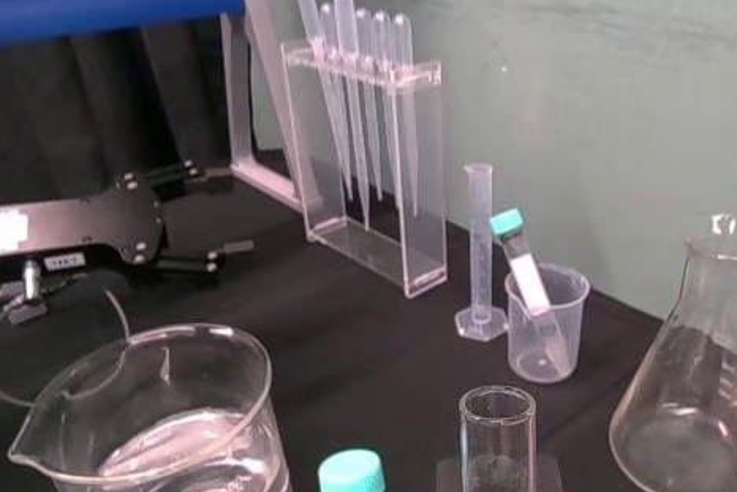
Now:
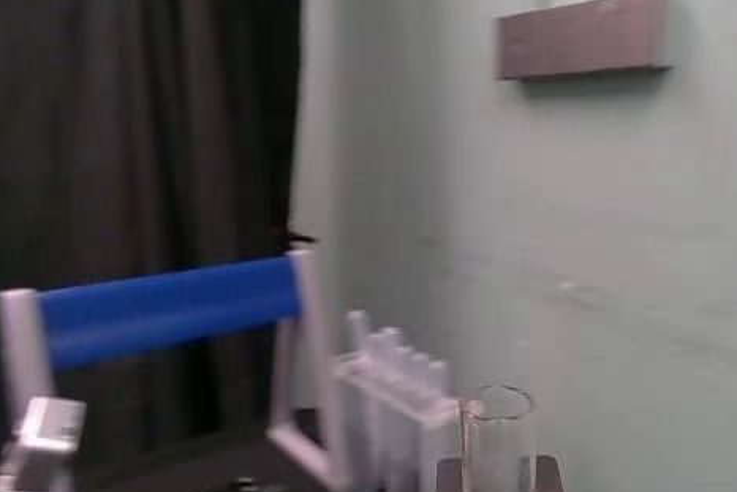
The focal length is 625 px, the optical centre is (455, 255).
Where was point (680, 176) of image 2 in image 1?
out of view
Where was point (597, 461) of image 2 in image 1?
[583, 188]
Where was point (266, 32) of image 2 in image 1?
out of view
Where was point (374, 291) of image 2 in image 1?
hidden
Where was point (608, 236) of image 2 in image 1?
out of view
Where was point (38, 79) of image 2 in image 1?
out of view
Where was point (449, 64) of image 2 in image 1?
out of view
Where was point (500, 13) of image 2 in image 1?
out of view
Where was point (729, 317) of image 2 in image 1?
out of view
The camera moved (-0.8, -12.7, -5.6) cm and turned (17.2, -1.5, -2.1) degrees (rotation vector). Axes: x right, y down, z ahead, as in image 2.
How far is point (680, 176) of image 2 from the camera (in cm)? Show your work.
Same point in image 1: out of view, so can't triangulate
Depth ≈ 75.1 cm
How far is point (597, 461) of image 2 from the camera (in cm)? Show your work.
Same point in image 1: (583, 188)
Lens distortion: small
Corrected for the turn = (583, 188) rotated by (-17.2, 1.5, 2.1) degrees = (601, 383)
Disparity in y = 383 - 461 = -78 px
Pixels from centre = 383 - 255 = 128 px
Depth = (focal length × move down - pixels from centre × move ahead) / disparity = (625 × (-12.7) - 128 × (-5.6)) / (-78) = (-7937.5 - (-716.8)) / (-78) = -7220.7 / (-78) = 92.6 cm
